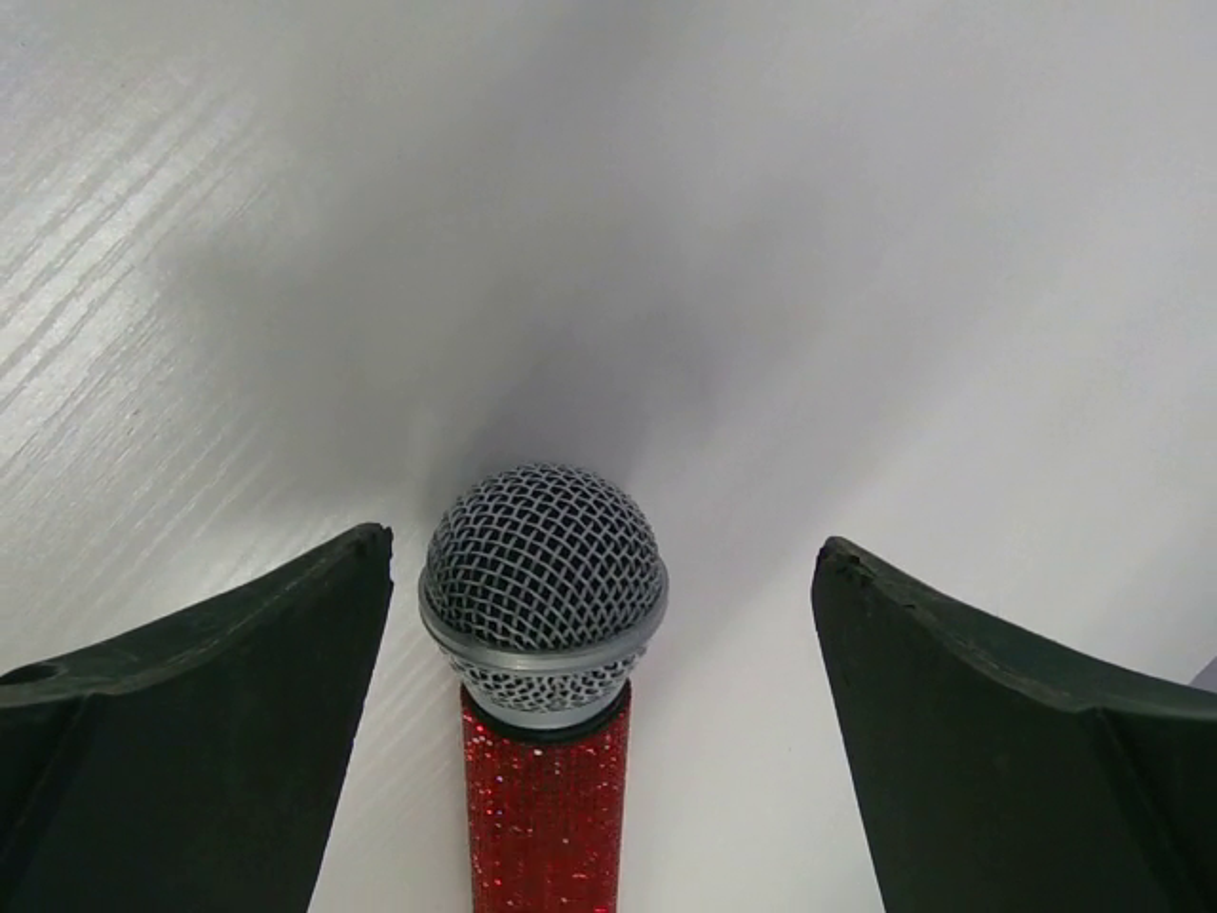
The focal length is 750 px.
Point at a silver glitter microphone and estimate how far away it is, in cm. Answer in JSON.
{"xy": [542, 584], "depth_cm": 13.8}
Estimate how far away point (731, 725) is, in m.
0.233
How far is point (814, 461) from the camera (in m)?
0.206
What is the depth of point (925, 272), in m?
0.195
